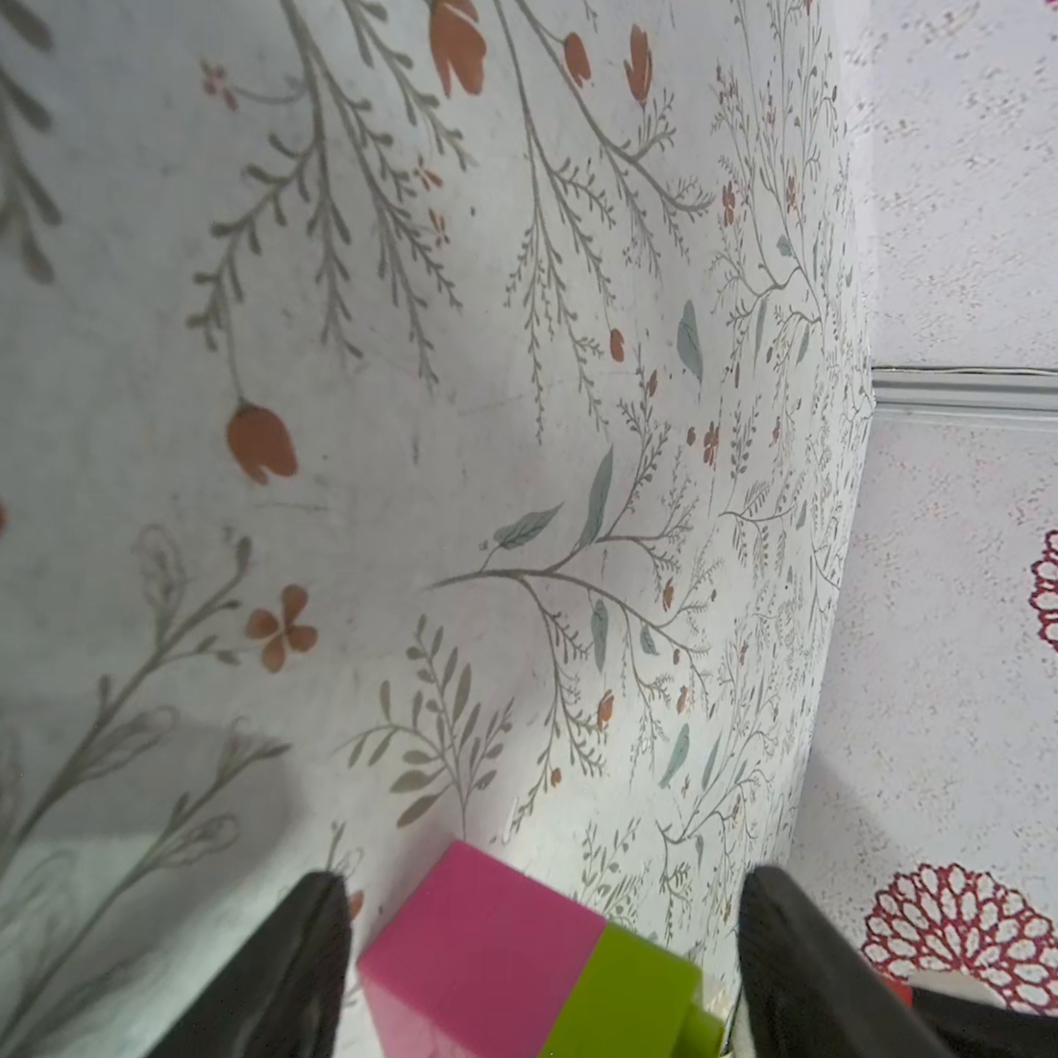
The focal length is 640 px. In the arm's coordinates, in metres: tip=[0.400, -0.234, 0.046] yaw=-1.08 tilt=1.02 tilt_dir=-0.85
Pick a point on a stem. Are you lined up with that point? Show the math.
Stem: at (615, 1024)
Going straight down, the gripper lands at: (367, 804)
Error right in the picture: about 0.007 m
Error up in the picture: about -0.025 m
Picture right, in the arm's axes = (cos(yaw), sin(yaw)) = (cos(-1.08), sin(-1.08)) = (0.471, -0.882)
Picture up, in the arm's axes = (-sin(yaw), cos(yaw)) = (0.882, 0.471)
Move = error right * picture right + error up * picture up = 0.007 * (0.471, -0.882) + (-0.025) * (0.882, 0.471) = (-0.019, -0.018) m
Target = tip + move = (0.400, -0.234) + (-0.019, -0.018) = (0.381, -0.252) m
Distance to move = sqrt((-0.019)^2 + (-0.018)^2) = 0.026 m
Lined up (within 0.02 m)? 0.026 >= 0.02, so no
